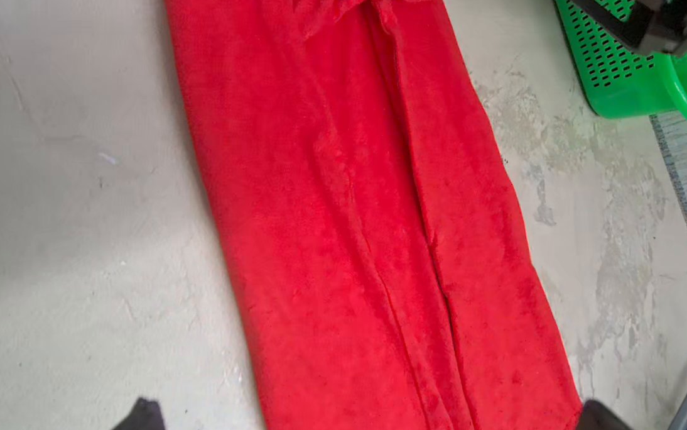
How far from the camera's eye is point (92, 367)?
7.81 inches

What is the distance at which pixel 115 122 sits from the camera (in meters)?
0.216

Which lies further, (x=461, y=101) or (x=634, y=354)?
(x=634, y=354)

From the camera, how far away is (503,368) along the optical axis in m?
0.324

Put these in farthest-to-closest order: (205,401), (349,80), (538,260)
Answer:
(538,260), (349,80), (205,401)

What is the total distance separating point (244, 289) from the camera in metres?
0.226

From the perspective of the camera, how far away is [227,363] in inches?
8.96

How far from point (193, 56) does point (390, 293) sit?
0.580ft

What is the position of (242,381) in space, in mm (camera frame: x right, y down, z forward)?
(-51, 79, 231)

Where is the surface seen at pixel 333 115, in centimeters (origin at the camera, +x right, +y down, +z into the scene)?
(-0.7, -6.4, 28.1)

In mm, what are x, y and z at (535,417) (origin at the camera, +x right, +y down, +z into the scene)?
(152, 147, 333)

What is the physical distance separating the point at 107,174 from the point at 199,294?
7.0 cm

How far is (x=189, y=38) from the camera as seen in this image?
22.9 centimetres

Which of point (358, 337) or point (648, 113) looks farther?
point (648, 113)

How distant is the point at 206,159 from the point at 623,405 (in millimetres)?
428

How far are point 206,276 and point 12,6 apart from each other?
0.149 m

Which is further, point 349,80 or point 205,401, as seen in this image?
point 349,80

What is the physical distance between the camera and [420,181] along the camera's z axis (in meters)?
0.301

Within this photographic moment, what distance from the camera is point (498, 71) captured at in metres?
0.384

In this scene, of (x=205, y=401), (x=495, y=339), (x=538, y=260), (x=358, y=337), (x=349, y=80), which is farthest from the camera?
(x=538, y=260)

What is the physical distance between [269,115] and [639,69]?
38.0cm

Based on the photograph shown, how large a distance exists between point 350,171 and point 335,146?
0.065 ft

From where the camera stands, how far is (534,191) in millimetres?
383
